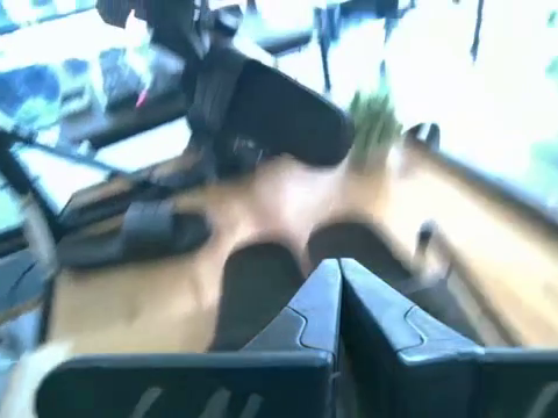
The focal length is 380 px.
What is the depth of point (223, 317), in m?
0.317
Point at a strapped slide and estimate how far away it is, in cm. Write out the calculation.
Location: (161, 232)
Edge pixels: (129, 206), (137, 260)
Size in the image = √((137 − 129)² + (260 − 206)²) = 55 px
Physical size ≈ 9.4 cm
Distance from the camera = focal length × physical size / size in the image = 380 × 9.4 / 55 = 64.9 cm
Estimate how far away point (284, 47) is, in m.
1.115
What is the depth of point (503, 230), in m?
0.570
